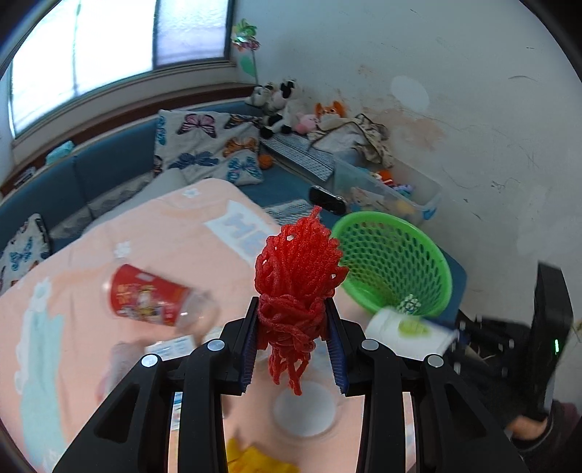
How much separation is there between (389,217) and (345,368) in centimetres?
45.7

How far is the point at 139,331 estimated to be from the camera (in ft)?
0.829

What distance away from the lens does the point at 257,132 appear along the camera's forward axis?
1.153m

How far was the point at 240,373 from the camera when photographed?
6.8 cm

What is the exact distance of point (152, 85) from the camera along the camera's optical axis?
1.114m

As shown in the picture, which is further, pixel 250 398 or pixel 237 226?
pixel 237 226

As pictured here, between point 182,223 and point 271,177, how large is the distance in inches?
32.09

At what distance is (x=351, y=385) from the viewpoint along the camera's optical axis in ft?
0.221

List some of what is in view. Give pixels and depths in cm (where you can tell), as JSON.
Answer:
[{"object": "clear toy bin", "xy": [390, 193]}, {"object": "green mesh basket", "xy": [393, 262]}, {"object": "red-labelled plastic bottle", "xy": [152, 294], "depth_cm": 23.1}, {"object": "red foam net", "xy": [296, 273]}]

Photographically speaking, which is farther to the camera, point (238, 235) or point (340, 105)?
point (340, 105)

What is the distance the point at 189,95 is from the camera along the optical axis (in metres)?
1.077

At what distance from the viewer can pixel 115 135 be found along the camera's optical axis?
76.4cm

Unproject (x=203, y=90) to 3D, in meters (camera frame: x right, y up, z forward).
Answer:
(-0.614, 1.112, 1.202)

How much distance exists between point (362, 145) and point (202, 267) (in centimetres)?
89.6

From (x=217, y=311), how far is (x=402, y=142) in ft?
3.260

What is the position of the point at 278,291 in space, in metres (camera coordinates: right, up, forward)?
(-0.006, -0.021, 0.104)

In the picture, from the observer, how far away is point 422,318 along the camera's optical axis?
0.180 meters

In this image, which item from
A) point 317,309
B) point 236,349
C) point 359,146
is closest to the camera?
point 236,349
